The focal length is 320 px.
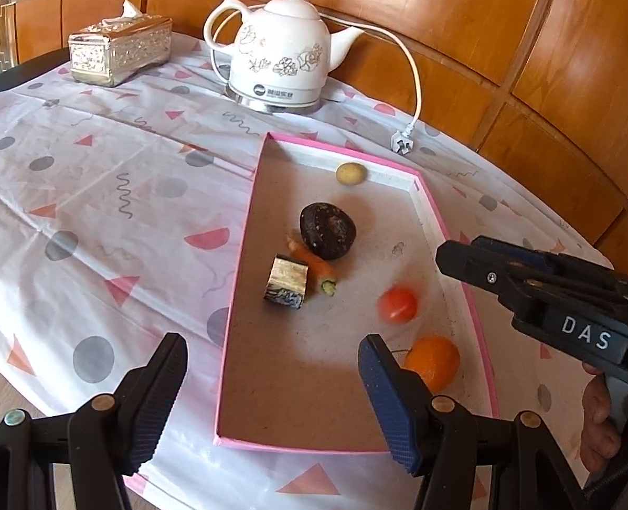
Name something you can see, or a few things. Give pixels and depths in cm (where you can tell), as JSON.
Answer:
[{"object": "dark round fruit", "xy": [327, 231], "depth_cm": 24.8}, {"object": "loose plug", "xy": [401, 142], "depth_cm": 44.4}, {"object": "shallow pink-rimmed box", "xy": [246, 255]}, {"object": "orange", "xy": [435, 360], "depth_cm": 18.9}, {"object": "small yellow fruit", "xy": [351, 173], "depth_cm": 33.6}, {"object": "white kettle", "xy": [283, 50], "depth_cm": 36.8}]

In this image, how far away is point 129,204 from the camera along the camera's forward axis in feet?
0.81

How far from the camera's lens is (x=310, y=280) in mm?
229

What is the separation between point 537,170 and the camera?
0.49 m

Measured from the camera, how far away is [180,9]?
0.50m

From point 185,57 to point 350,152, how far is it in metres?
0.43

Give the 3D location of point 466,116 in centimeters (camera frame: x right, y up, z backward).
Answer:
(28.0, 24.3, -49.3)

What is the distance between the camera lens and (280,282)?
20.4 cm

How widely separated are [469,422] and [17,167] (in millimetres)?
419

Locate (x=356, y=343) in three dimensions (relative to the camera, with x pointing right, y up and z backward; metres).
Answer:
(0.031, -0.062, -0.221)

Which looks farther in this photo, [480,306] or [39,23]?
[39,23]

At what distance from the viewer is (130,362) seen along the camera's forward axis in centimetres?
16.5

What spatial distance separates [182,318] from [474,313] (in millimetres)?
222

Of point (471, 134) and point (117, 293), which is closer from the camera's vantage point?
point (117, 293)

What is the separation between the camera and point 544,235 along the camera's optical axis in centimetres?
43.2

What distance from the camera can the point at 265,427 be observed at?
165 millimetres

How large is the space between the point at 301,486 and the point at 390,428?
111mm

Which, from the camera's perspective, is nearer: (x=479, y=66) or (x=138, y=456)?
(x=138, y=456)
